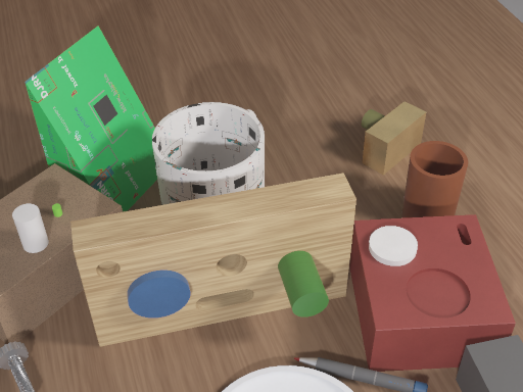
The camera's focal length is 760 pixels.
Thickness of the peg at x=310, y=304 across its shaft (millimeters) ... 29 millimetres
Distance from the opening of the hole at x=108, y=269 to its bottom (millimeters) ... 9 millimetres
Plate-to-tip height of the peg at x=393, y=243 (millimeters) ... 6 millimetres
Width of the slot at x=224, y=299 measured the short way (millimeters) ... 17 millimetres
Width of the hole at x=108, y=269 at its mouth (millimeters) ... 18 millimetres
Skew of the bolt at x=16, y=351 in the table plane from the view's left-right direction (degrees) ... 59 deg
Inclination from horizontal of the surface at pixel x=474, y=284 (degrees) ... 1 deg
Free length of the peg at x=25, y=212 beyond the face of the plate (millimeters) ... 36 millimetres
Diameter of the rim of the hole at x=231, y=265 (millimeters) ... 25 millimetres
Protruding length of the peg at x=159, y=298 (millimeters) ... 7 millimetres
